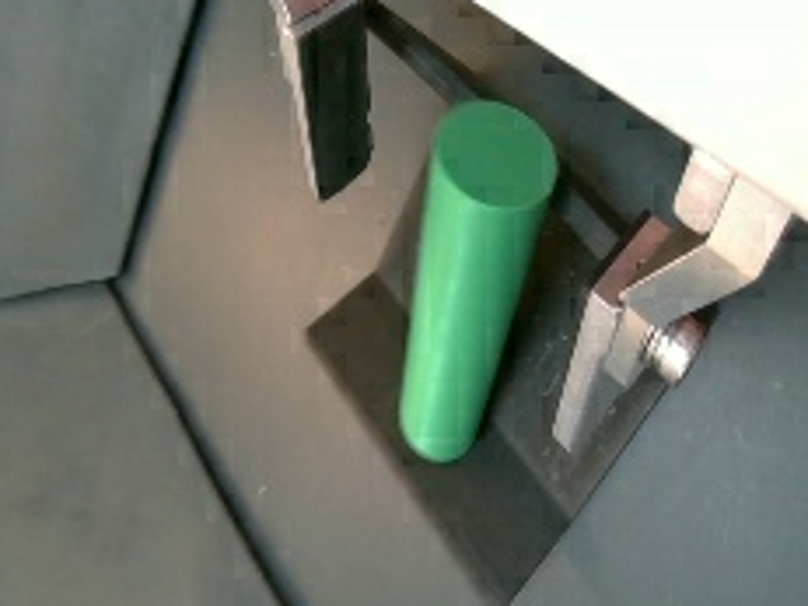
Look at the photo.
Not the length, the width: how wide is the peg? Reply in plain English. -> Approximately 30 millimeters.
